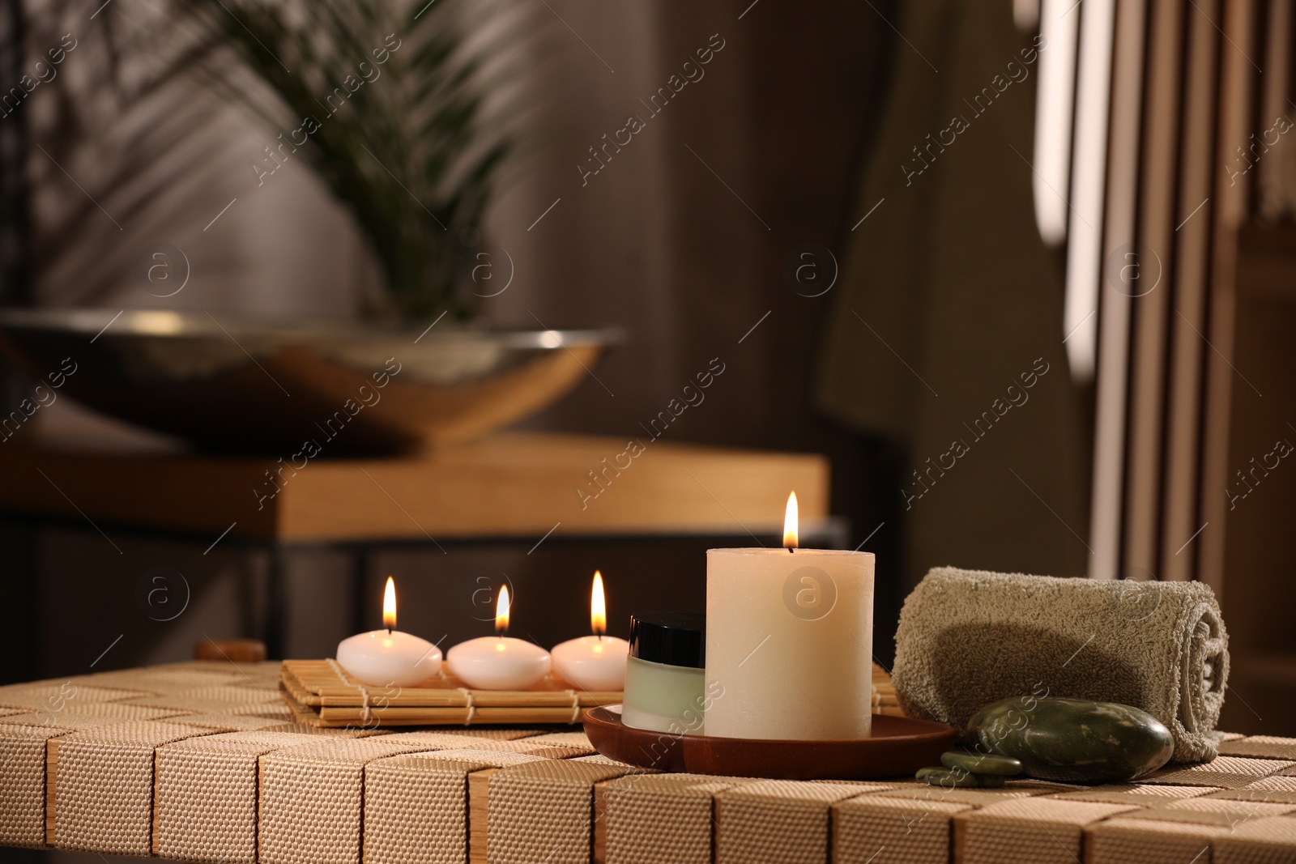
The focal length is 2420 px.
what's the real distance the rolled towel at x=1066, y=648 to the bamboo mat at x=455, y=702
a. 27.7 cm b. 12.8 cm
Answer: a. 27.7 cm
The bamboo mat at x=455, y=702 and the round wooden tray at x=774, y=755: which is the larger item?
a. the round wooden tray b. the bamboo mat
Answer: b. the bamboo mat
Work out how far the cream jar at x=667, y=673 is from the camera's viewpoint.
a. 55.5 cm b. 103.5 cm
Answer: b. 103.5 cm
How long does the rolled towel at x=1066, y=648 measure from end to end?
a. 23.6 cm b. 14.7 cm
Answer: b. 14.7 cm
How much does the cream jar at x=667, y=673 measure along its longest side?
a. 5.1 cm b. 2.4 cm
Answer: a. 5.1 cm
